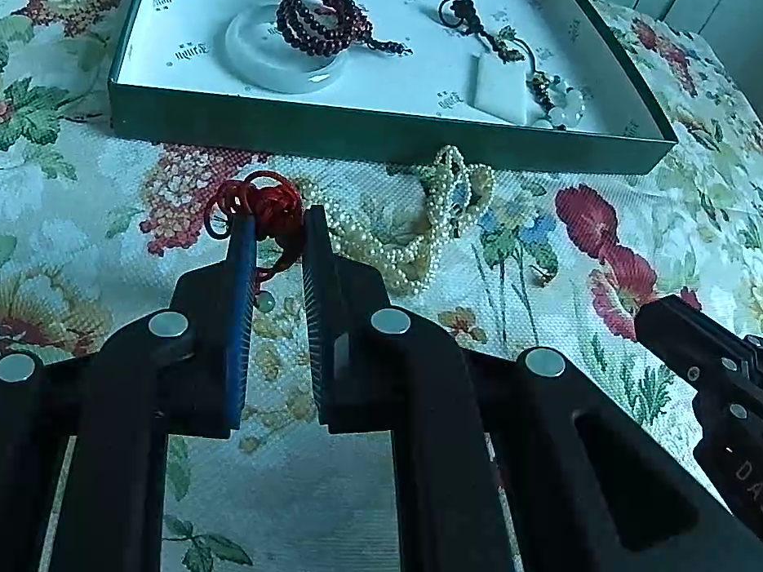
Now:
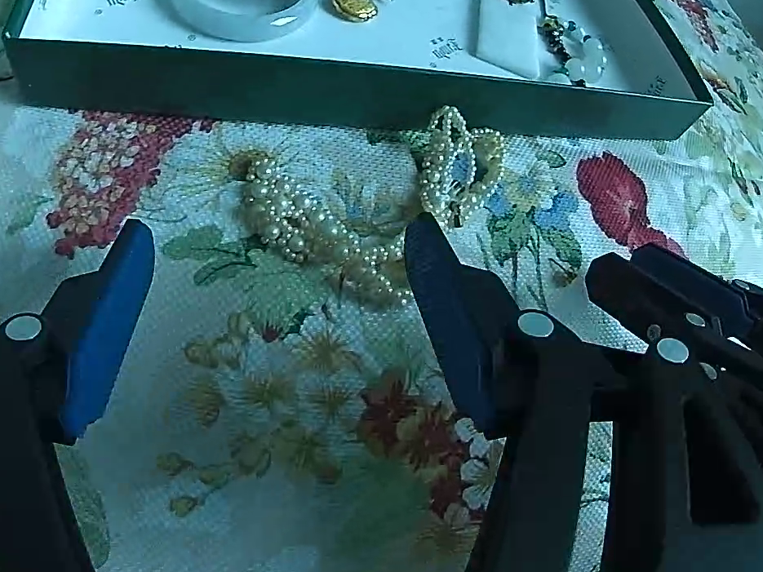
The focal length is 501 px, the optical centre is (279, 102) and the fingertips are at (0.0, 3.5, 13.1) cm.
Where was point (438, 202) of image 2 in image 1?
[442, 218]
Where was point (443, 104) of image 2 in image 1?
[446, 144]
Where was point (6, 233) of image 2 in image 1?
[105, 237]
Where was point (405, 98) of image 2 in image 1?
[417, 139]
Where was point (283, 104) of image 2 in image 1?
[320, 142]
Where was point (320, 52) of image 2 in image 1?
[349, 103]
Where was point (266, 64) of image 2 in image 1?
[307, 111]
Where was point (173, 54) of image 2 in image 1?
[235, 101]
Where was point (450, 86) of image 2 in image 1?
[452, 130]
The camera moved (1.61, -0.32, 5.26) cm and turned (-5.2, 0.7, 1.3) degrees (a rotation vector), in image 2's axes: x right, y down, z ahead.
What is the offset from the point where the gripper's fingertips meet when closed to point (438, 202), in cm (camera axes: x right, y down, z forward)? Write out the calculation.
In image 1: (442, 218)
Lens distortion: too large to triangulate
Estimated depth ≈ 16.3 cm
Right of the camera ≈ 5.4 cm
Down from the camera ≈ 3.4 cm
From the fingertips = (right, down, depth) - fingertips = (5.4, 3.4, 16.3) - (0.0, 3.5, 13.1) = (5.4, -0.1, 3.2) cm
Is that point where the fingertips would close? no
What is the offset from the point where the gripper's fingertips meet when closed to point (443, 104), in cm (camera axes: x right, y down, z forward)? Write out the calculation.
In image 1: (446, 144)
Lens distortion: small
With the camera's turn undone = (446, 144) rotated by (5.2, -0.7, -1.3) degrees = (439, 95)
Parallax in y = 95 - 104 = -9 px, too small to triangulate
Estimated depth ≈ 17.9 cm
Right of the camera ≈ 6.1 cm
Down from the camera ≈ 0.1 cm
From the fingertips = (right, down, depth) - fingertips = (6.1, 0.1, 17.9) - (0.0, 3.5, 13.1) = (6.1, -3.4, 4.8) cm
Is that point where the fingertips would close? no
